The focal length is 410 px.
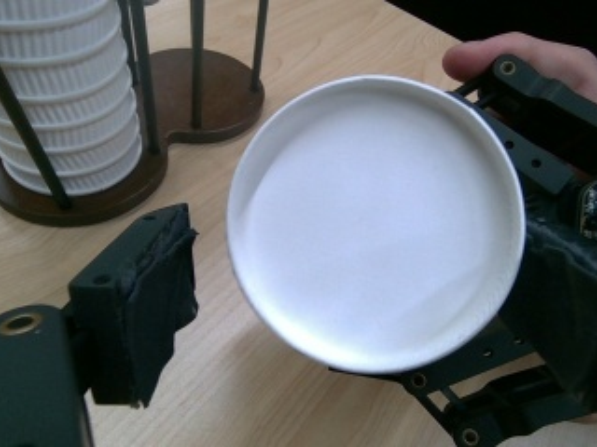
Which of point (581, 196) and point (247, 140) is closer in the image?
point (581, 196)

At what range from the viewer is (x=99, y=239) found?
0.232 m

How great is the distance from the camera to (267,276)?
87 mm

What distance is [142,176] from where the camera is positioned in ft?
0.822

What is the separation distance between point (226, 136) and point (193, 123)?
26mm

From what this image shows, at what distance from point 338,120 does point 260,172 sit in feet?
0.066

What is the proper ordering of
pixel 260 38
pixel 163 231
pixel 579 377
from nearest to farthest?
pixel 579 377 → pixel 163 231 → pixel 260 38

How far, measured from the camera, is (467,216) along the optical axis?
83mm

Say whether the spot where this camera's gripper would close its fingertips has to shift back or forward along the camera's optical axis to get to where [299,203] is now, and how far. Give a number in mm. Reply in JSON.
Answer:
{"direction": "back", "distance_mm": 24}

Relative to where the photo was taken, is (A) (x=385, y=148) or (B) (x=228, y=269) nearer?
(A) (x=385, y=148)

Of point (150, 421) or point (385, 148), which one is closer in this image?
point (385, 148)

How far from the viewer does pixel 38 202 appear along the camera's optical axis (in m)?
0.227

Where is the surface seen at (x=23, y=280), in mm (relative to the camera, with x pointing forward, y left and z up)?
(210, 143, -30)

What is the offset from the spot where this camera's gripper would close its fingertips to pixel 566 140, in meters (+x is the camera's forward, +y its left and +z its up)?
(0.015, -0.076, 0.034)

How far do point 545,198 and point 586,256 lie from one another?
63 millimetres

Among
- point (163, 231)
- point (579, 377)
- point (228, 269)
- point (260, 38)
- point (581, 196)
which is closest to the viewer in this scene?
point (579, 377)

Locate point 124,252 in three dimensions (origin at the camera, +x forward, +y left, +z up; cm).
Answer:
(7.9, 3.4, -0.6)

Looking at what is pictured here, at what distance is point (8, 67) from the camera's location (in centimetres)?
16.7

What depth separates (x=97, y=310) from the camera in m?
0.069

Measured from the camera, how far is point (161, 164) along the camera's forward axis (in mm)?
260

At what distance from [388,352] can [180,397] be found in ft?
0.463

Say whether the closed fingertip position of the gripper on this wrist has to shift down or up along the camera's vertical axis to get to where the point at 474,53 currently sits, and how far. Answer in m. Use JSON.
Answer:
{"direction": "up", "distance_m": 0.065}

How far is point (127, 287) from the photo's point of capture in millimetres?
72

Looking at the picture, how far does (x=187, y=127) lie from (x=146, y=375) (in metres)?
0.231

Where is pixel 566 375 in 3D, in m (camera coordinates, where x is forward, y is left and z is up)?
(0.072, -0.048, -0.027)

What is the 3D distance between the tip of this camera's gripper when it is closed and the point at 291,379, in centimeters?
11.3

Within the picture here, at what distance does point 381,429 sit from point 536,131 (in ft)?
0.486
